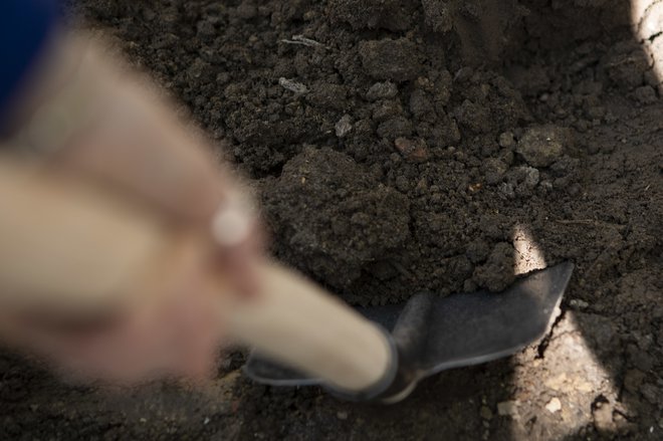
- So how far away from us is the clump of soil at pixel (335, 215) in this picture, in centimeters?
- 46.5 centimetres
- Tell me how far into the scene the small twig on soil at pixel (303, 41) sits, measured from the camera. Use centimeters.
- 53.3 centimetres
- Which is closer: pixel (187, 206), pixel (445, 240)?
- pixel (187, 206)
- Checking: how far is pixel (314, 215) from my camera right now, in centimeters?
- 46.5 centimetres
